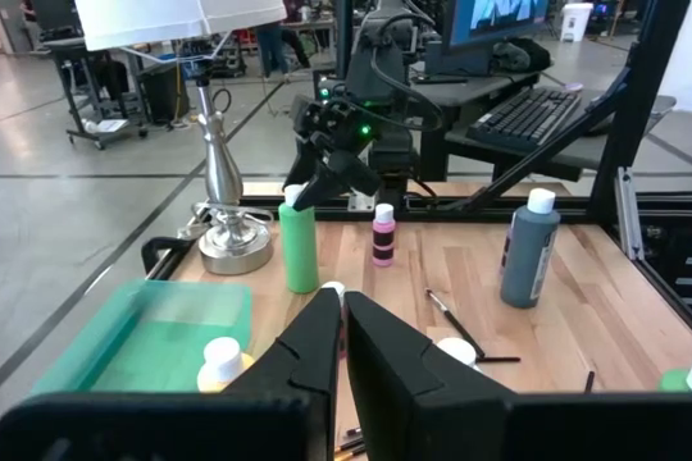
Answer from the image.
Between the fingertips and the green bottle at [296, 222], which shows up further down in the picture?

the fingertips

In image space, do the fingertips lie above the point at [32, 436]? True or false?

true

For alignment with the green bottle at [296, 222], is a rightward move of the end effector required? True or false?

false

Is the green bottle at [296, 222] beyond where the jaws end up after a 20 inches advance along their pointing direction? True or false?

false

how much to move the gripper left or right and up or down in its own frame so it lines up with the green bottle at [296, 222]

0.7 inches left, then 3.9 inches down

